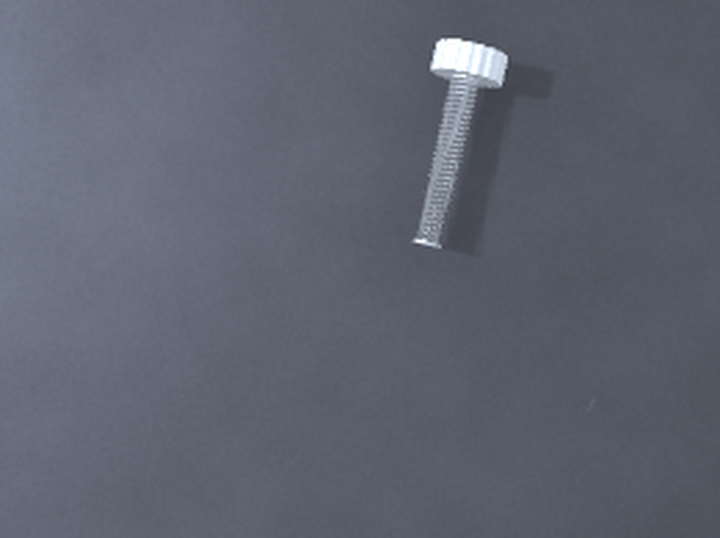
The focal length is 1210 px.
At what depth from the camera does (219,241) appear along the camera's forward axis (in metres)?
0.21

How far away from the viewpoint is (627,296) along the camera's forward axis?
0.21 meters

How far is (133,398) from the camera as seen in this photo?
207 mm

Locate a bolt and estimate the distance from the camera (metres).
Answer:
(464, 84), 0.199 metres

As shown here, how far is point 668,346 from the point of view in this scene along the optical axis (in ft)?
0.68

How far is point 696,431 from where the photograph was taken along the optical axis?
0.676ft

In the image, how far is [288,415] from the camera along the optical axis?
0.679 ft

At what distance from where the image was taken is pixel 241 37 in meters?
0.21

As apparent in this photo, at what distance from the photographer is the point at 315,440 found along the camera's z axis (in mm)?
207
